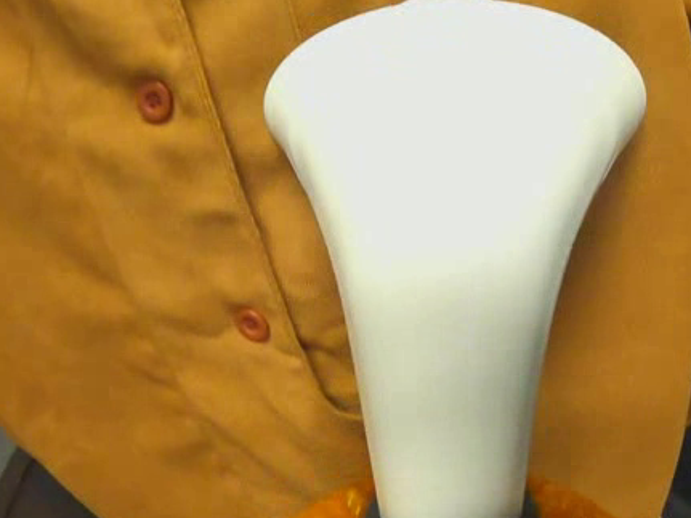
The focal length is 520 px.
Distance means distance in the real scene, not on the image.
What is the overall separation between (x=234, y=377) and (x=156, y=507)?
12.7cm

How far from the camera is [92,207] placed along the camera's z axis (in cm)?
19.0

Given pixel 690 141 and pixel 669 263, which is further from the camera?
pixel 669 263

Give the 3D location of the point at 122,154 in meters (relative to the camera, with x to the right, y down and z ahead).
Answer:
(-0.083, -0.042, 0.176)

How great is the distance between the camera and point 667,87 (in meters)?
0.132

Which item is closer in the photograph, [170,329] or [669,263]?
[669,263]

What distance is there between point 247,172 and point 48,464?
223 millimetres

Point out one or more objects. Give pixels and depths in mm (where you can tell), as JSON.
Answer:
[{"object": "shirt", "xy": [90, 137], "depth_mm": 176}, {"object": "steamer", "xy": [451, 186]}]

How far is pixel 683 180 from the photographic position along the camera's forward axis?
0.145 meters

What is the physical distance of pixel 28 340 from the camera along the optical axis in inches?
8.71

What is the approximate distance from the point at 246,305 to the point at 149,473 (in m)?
0.141

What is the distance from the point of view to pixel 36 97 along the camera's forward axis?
0.559 feet

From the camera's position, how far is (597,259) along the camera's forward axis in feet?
0.534

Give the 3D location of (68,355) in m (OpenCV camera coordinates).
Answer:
(-0.136, 0.051, 0.224)

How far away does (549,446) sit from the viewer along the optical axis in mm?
200

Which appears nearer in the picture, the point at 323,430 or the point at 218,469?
the point at 323,430

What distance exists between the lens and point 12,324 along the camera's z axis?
21.9 cm

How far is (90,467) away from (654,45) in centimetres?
33.1
